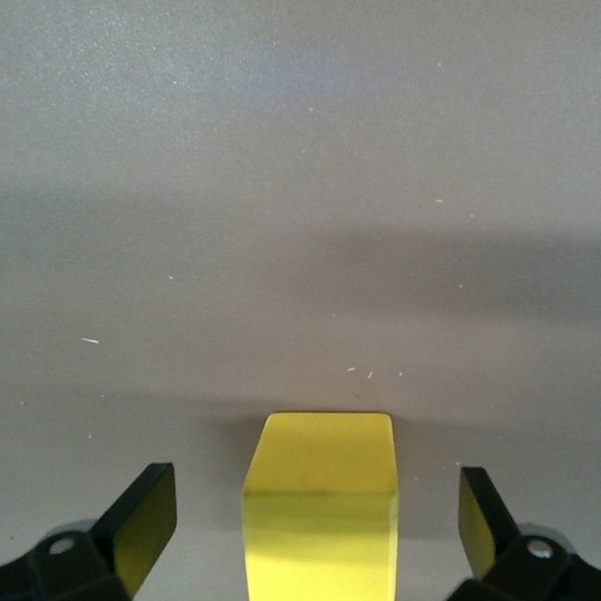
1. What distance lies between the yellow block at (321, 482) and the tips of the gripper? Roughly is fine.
about 1 centimetre
